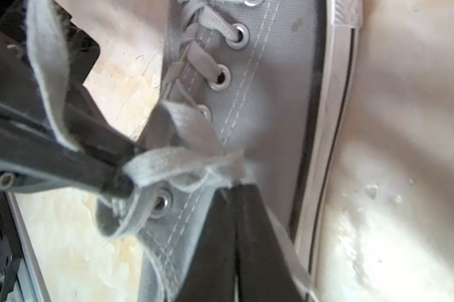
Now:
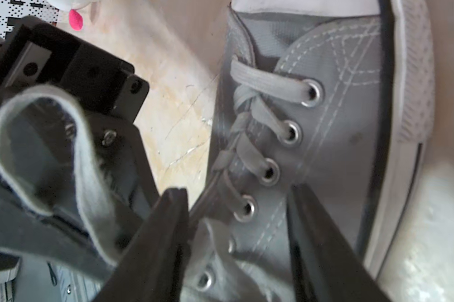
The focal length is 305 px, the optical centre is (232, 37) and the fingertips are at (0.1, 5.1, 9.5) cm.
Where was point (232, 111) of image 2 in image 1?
[181, 26]
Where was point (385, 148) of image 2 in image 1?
[323, 31]
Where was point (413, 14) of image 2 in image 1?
out of view
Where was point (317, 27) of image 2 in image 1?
out of view
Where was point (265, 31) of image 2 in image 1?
out of view
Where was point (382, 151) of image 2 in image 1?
[321, 34]
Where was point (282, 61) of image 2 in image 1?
out of view
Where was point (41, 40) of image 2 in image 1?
out of view
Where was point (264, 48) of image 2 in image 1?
out of view
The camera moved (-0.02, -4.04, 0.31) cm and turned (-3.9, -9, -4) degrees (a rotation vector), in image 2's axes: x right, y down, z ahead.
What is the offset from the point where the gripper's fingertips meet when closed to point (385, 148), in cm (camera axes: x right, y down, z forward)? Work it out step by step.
Match in image 1: (323, 31)
Lens distortion: small
With the camera's turn undone = (323, 31) rotated by (3.9, 9, 4) degrees = (380, 18)
Parallax in y = 18 − 148 = -130 px
Pixels from centre = 18 − 37 = -19 px
Depth = (focal length × move down − pixels from centre × move ahead) / parallax = (305 × (-4.04) − (-19) × 0.31) / (-130) = (-1232.2 − (-5.89)) / (-130) = -1226.31 / (-130) = 9.4 cm
Right of the camera ≈ 4.7 cm
Down from the camera ≈ 3.2 cm
From the fingertips = (right, down, depth) − fingertips = (4.7, 3.2, 9.4) − (0.1, 5.1, 9.5) = (4.6, -1.9, -0.1) cm
Is that point where the fingertips would close? maybe
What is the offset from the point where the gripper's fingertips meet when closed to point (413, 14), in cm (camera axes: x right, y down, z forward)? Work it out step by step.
Match in image 1: out of view, so can't triangulate
Depth ≈ 9.8 cm
Right of the camera = (x − centre x) × depth / focal length = (413 − 232) × 9.8 / 305 = 5.8 cm
Down from the camera = (y − centre y) × depth / focal length = (14 − 37) × 9.8 / 305 = -0.7 cm
From the fingertips = (right, down, depth) − fingertips = (5.8, -0.7, 9.8) − (0.1, 5.1, 9.5) = (5.7, -5.8, 0.3) cm
Is that point where the fingertips would close? no
